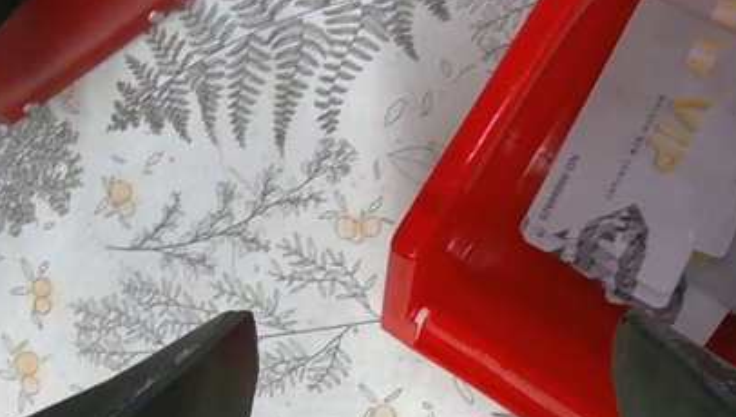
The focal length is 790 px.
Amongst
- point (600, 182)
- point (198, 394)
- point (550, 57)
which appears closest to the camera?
point (198, 394)

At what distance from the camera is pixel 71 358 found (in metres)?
0.362

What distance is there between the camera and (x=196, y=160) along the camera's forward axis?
338 millimetres

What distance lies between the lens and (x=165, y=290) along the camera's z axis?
1.132 ft

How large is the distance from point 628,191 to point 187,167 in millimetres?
183

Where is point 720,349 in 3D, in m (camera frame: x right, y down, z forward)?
(0.120, 0.048, 0.255)

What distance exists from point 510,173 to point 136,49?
17.6 centimetres

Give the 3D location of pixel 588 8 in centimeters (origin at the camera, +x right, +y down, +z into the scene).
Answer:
(6.6, -6.0, 23.2)

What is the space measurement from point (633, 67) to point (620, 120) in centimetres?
1.8

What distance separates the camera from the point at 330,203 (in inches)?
12.54

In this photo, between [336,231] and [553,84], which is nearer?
[553,84]

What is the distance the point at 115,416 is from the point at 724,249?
0.211m

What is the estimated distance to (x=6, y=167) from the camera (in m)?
0.371

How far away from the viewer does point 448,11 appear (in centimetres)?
30.0

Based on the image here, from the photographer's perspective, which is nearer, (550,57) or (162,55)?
(550,57)

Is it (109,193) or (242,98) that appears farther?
(109,193)

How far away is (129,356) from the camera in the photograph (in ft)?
1.155

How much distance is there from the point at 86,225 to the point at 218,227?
65 millimetres

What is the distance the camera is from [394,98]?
12.13 inches

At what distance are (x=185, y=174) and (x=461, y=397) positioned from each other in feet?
0.486

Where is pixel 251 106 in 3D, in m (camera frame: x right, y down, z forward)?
(-0.047, -0.042, 0.329)

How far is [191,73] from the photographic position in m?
0.338

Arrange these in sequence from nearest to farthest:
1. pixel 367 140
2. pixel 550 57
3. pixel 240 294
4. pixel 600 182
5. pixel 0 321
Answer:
pixel 550 57 < pixel 600 182 < pixel 367 140 < pixel 240 294 < pixel 0 321
